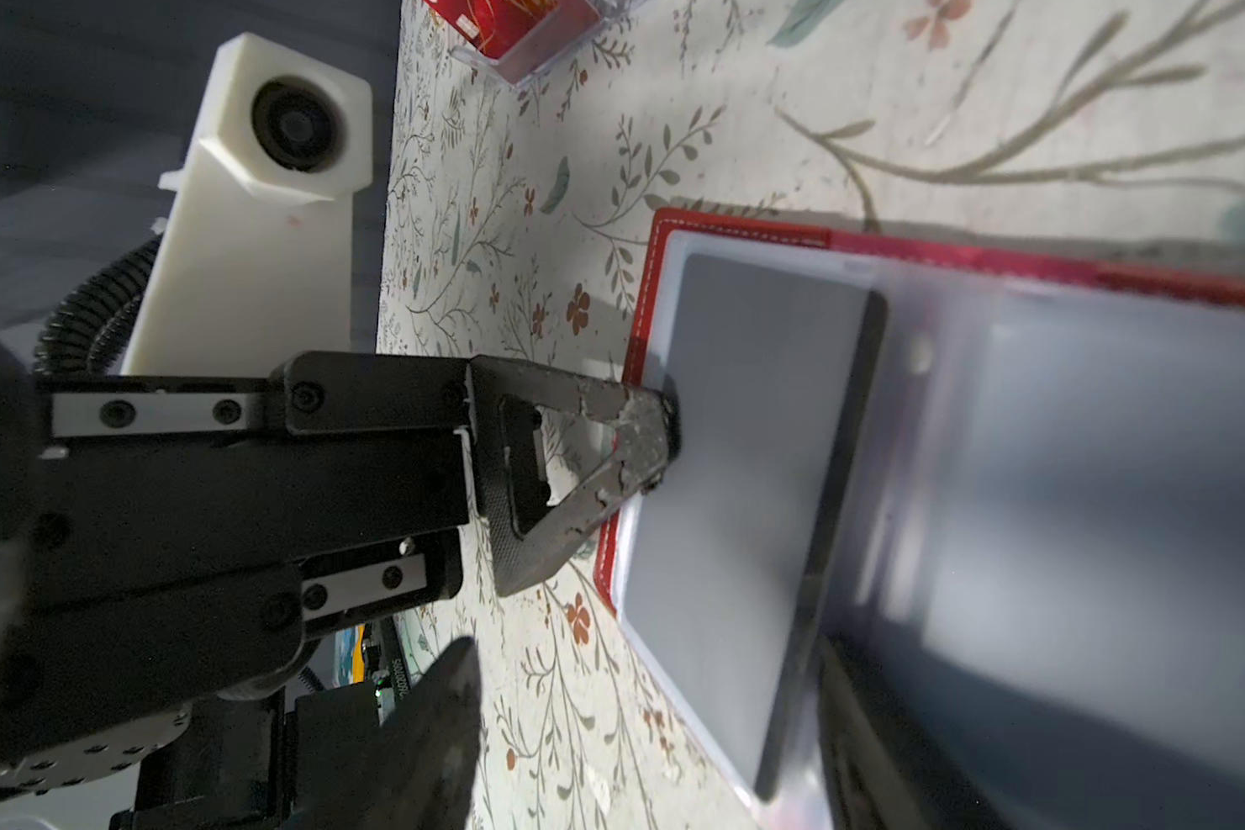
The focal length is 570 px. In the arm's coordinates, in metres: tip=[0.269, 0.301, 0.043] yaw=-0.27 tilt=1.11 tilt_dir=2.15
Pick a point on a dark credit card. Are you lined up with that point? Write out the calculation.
Dark credit card: at (748, 466)
Where the gripper would land if lowered straight down: (748, 643)
Error right in the image ≈ 0.003 m
Error up in the image ≈ 0.032 m
Image right, in the arm's axes = (cos(yaw), sin(yaw)) = (cos(-0.27), sin(-0.27)) = (0.964, -0.267)
Image up, in the arm's axes = (-sin(yaw), cos(yaw)) = (0.267, 0.964)
Move = error right × image right + error up × image up = 0.003 × (0.964, -0.267) + 0.032 × (0.267, 0.964) = (0.011, 0.030) m
Target = tip + move = (0.269, 0.301) + (0.011, 0.030) = (0.280, 0.331) m
Length of the move = √(0.011² + 0.030²) = 0.032 m
Lined up (within 0.02 m)? 0.032 ≥ 0.02, so no
